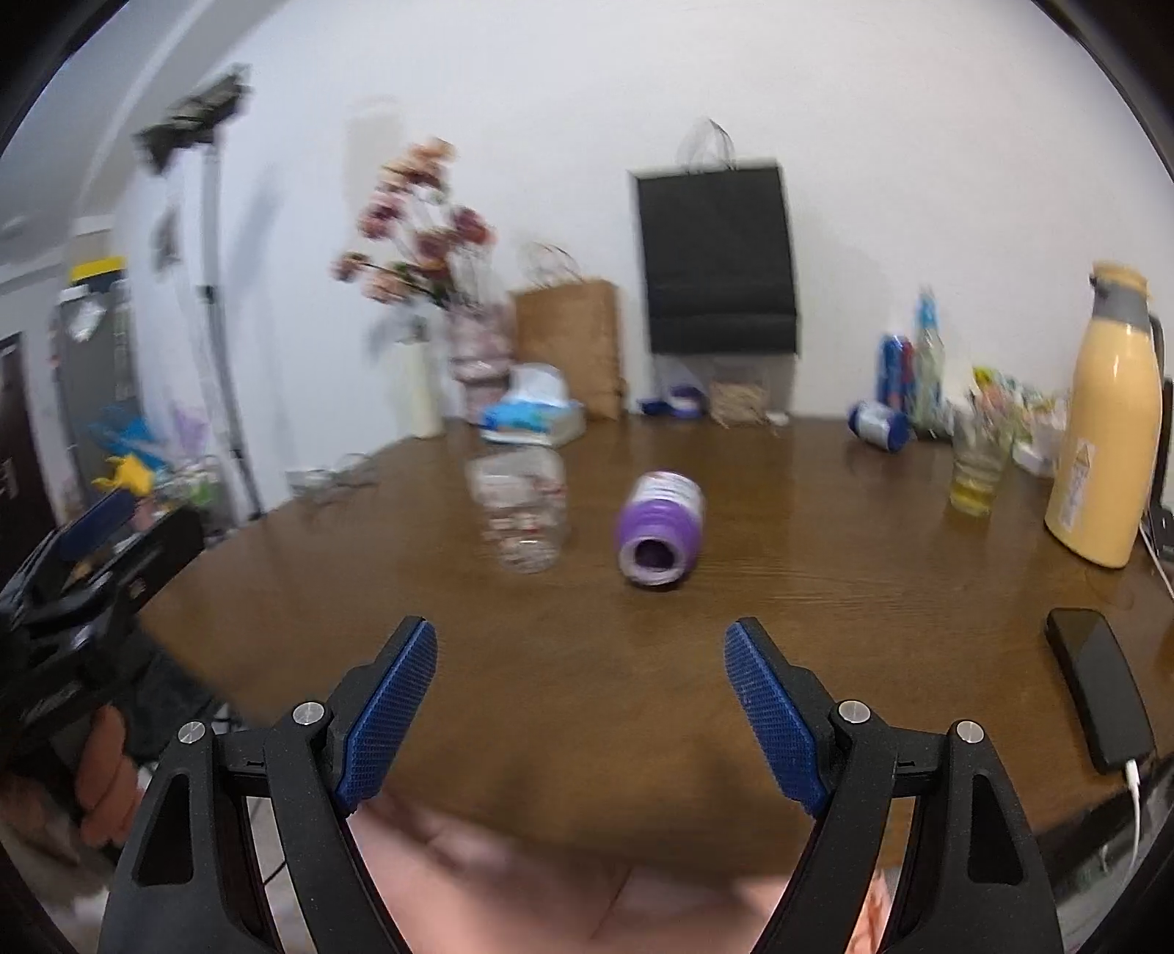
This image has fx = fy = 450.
The real width of the purple cup is roughly 6.5 centimeters.
